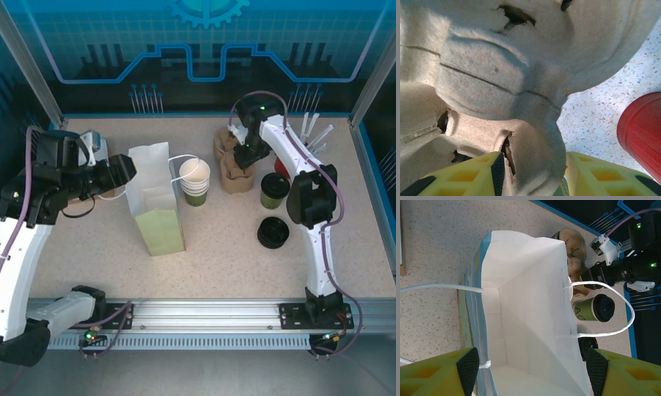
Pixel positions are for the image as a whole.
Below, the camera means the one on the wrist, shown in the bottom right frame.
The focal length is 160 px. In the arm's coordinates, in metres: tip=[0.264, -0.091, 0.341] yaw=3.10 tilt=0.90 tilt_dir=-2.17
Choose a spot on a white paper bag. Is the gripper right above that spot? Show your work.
White paper bag: at (530, 282)
Going straight down, the gripper lands at: (454, 342)
Offset right in the picture ≈ 0.091 m
Offset up in the picture ≈ 0.109 m
Picture right, in the arm's axes = (cos(yaw), sin(yaw)) = (cos(3.10), sin(3.10)) = (-0.999, 0.042)
Picture up, in the arm's axes = (-sin(yaw), cos(yaw)) = (-0.042, -0.999)
Move = offset right × picture right + offset up × picture up = 0.091 × (-0.999, 0.042) + 0.109 × (-0.042, -0.999) = (-0.095, -0.105) m
New position = tip + move = (0.264, -0.091) + (-0.095, -0.105) = (0.169, -0.196) m
Length of the move = √((-0.095)² + (-0.105)²) = 0.142 m
Lined up (within 0.02 m)? 0.142 ≥ 0.02, so no
